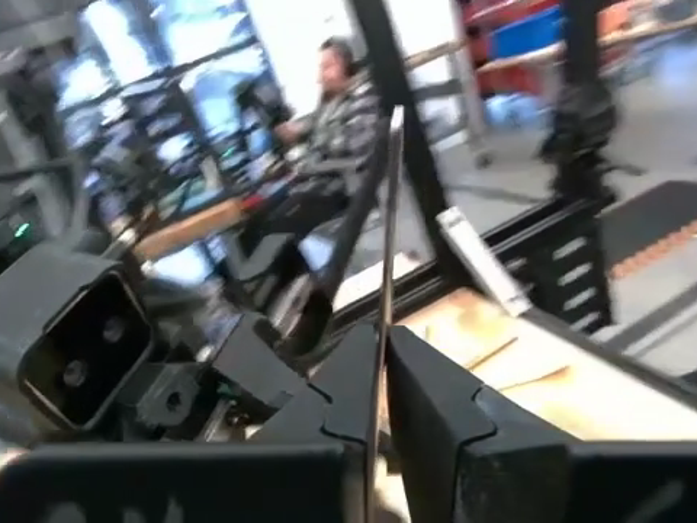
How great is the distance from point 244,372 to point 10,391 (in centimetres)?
7.3

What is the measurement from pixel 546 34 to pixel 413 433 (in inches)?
160.12

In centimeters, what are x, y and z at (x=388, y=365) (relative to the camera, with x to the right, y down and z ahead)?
(0.8, 2.0, 9.1)

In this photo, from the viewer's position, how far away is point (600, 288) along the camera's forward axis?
0.66 metres

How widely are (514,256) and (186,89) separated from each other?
10.905 ft

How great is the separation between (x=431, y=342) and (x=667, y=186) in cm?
207.2

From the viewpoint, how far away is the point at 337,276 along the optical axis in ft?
1.82

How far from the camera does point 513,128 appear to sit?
156.79 inches

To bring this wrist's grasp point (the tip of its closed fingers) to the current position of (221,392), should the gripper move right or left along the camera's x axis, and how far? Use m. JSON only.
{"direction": "left", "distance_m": 0.057}

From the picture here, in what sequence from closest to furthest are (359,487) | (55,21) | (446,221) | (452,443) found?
(359,487), (452,443), (446,221), (55,21)

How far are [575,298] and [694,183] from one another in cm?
183.2

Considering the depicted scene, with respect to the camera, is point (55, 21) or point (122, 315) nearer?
point (122, 315)

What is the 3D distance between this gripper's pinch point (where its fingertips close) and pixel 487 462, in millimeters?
58

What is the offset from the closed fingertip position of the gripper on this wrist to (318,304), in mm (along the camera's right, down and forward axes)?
(-23, 2, 129)

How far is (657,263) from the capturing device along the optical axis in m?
1.66

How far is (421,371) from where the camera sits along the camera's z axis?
81 mm

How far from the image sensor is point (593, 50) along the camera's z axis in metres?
0.62

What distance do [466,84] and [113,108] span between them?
2.67 m

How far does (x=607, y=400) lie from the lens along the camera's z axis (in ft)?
1.23

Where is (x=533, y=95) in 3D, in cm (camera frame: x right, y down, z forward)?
(143.1, -128.7, 367.3)

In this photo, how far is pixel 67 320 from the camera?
146 millimetres

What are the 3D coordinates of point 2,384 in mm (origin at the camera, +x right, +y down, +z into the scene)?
(-107, 38, 141)

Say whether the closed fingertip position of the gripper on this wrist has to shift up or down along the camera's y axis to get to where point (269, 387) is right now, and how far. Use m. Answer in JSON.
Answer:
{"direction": "down", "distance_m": 0.026}

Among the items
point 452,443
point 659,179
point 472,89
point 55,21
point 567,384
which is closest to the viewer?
point 452,443

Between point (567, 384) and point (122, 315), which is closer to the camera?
point (122, 315)

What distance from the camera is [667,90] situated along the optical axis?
3.09 m
